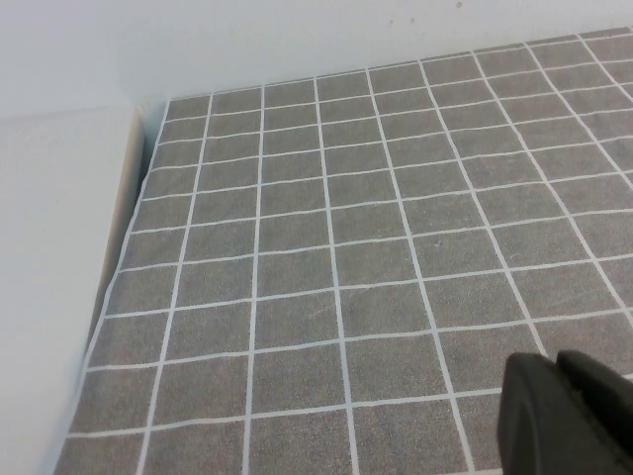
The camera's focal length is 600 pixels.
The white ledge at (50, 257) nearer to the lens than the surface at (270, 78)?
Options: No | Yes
Yes
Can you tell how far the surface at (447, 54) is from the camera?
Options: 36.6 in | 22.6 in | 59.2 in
22.6 in
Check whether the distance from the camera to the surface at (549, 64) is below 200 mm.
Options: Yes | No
No
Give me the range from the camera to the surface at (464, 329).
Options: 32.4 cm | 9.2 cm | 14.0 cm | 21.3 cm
32.4 cm
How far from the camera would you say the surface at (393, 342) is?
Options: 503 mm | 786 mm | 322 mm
322 mm
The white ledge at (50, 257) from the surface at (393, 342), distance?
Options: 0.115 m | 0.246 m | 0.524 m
0.246 m
